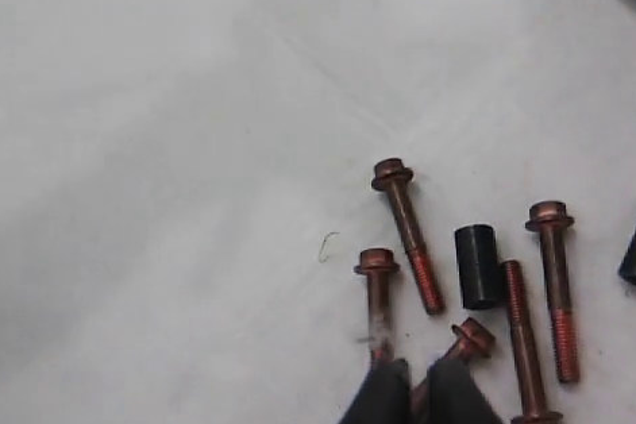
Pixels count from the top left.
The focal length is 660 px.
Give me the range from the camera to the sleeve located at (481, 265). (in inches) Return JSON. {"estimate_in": 10.9}
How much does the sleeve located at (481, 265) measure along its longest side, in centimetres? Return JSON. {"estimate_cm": 3.7}
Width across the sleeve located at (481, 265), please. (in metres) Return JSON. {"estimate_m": 0.018}
